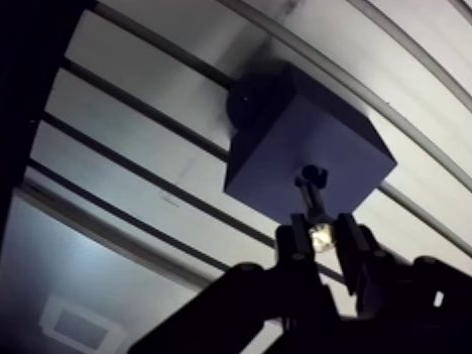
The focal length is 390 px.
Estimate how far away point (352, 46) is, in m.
0.25
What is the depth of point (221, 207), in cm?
32.0
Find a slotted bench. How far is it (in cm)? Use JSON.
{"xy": [130, 129], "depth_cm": 28.4}
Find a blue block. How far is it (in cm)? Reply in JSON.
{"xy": [281, 129], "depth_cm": 20.7}
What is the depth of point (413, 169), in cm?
29.8
